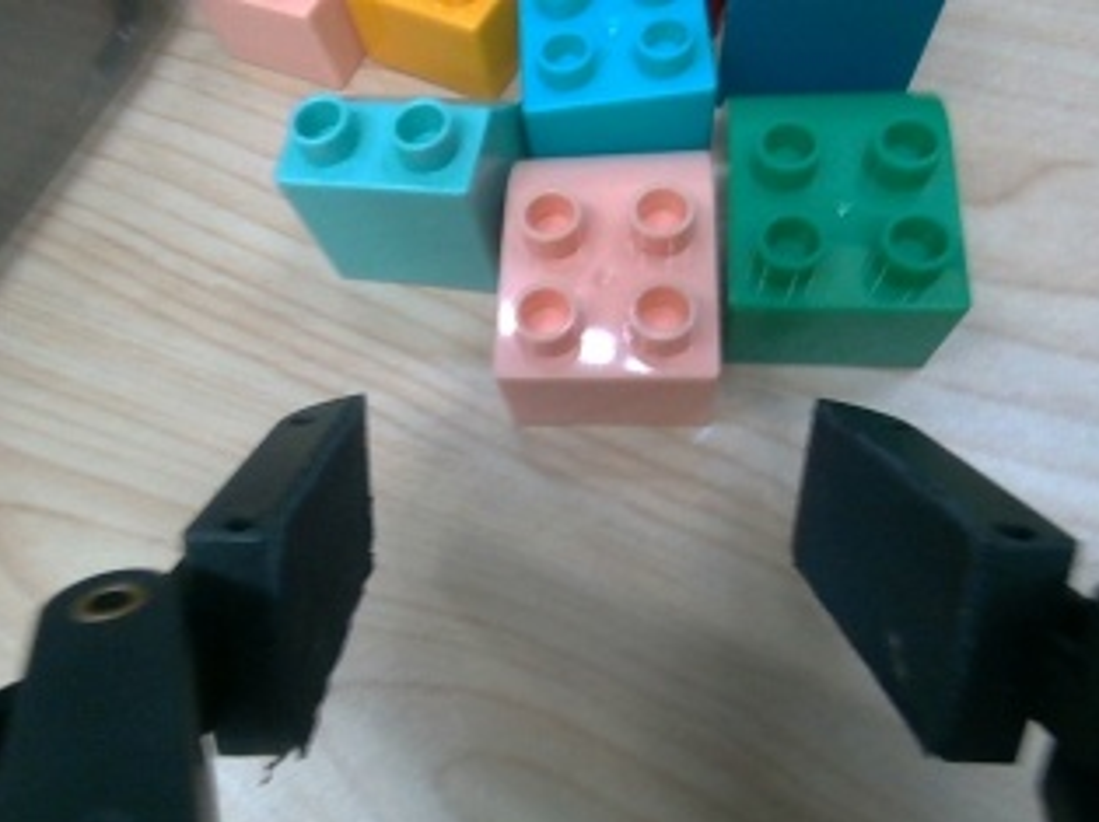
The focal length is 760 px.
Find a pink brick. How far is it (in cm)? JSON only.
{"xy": [607, 299], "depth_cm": 11.0}
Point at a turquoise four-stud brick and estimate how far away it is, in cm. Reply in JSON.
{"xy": [393, 166], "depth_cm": 11.3}
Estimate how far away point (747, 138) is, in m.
0.117
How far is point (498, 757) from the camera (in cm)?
10.9
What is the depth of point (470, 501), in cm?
12.3
